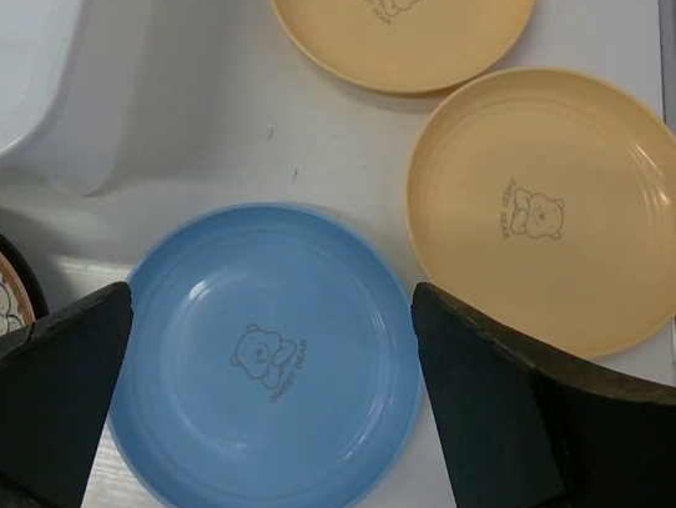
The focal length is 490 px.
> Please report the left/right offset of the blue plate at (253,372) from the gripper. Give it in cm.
left: 1.7cm
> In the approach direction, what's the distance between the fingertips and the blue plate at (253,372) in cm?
approx. 5.4cm
